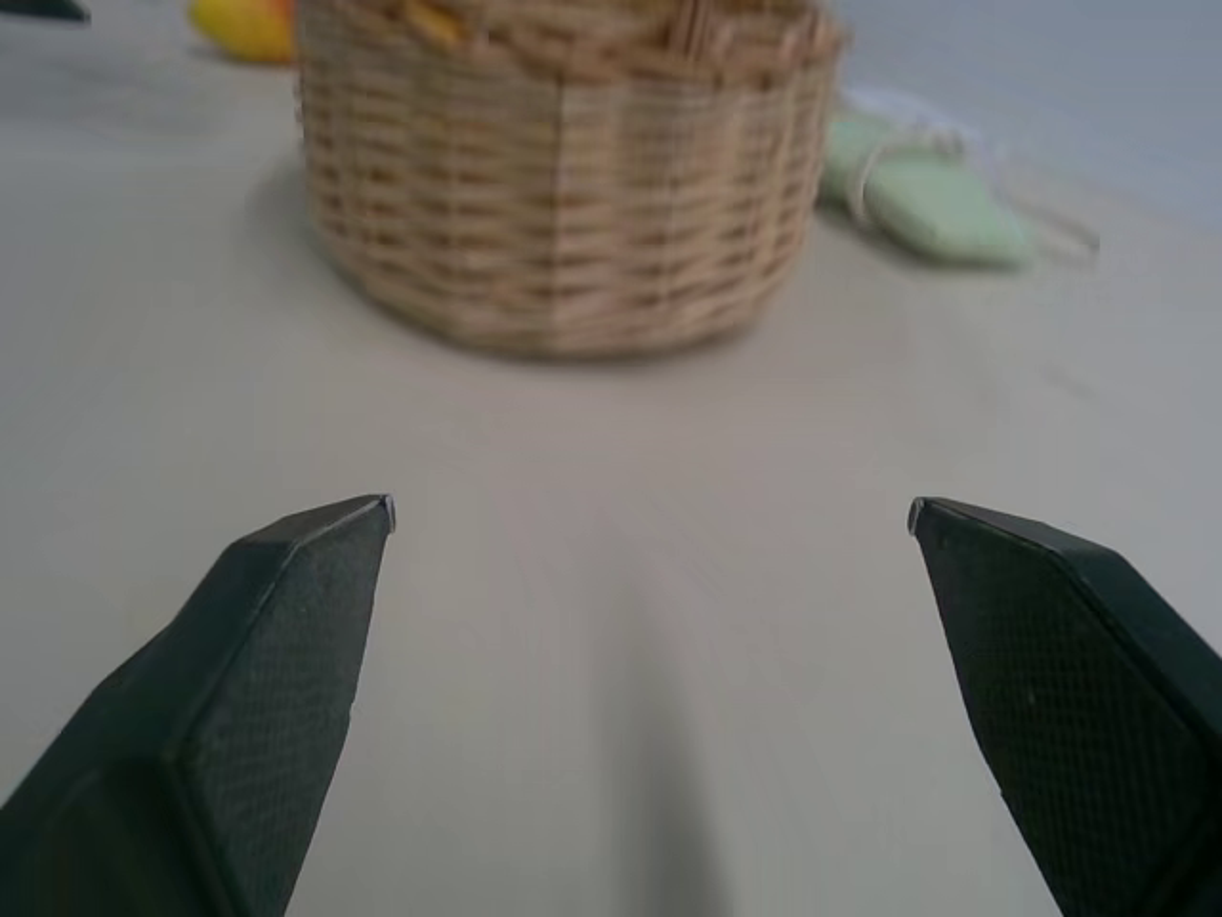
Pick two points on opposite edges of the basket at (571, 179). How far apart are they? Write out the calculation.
Physical span ≈ 18.3 cm
Edge pixels: (306, 179), (818, 179)
Apparent span = 818 − 306 = 512 px
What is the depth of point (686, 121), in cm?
21.5
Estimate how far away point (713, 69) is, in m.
0.21
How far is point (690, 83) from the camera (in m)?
0.21
